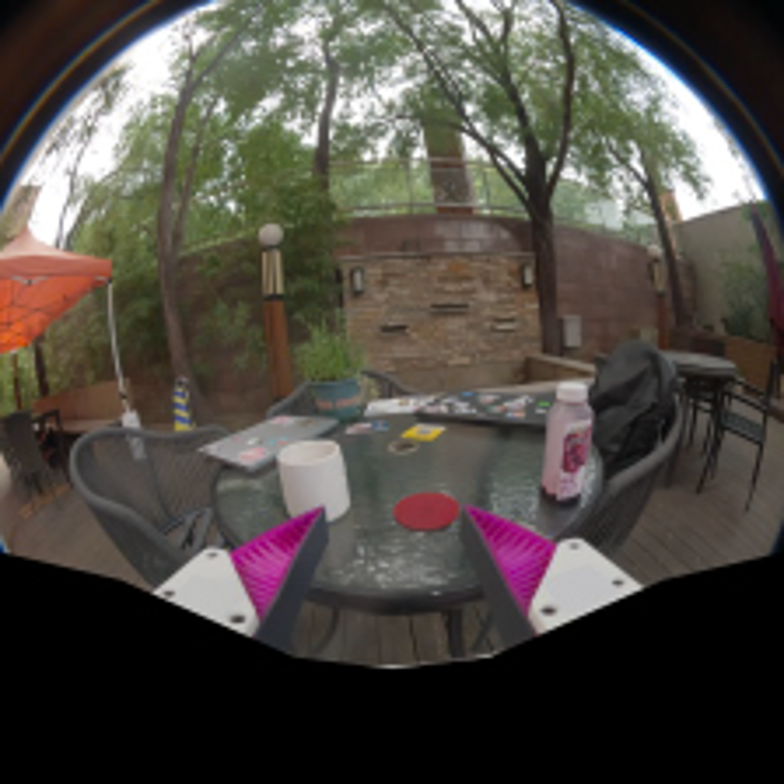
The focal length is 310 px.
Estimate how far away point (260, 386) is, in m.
3.115
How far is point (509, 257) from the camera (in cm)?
349.8
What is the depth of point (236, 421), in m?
3.172
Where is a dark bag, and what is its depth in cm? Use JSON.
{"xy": [631, 397], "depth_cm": 60.8}
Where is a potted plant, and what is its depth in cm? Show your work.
Pixel: (327, 362)
Endpoints: (309, 382), (363, 357)
Span in pixels = sqrt((363 - 309)**2 + (382 - 357)**2) = 60 px
Physical span ~ 17.1 cm
Depth = focal length * physical span / span in pixels = 310 * 17.1 / 60 = 88.3 cm
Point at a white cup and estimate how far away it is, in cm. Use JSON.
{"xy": [313, 474], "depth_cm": 36.4}
